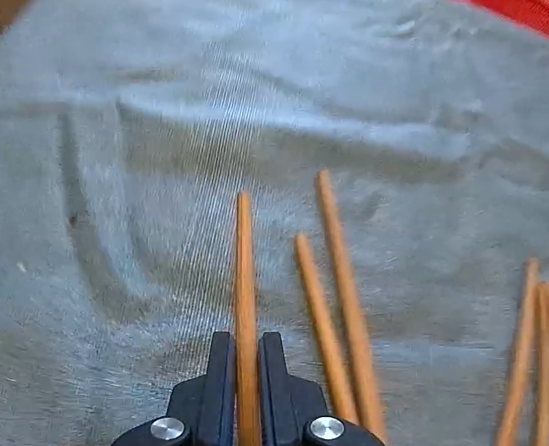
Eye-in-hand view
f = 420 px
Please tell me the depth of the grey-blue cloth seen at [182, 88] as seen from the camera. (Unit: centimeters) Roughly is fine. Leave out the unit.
21

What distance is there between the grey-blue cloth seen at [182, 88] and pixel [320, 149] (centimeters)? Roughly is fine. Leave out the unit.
8

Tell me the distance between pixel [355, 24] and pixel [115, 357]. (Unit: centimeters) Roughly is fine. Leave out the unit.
26

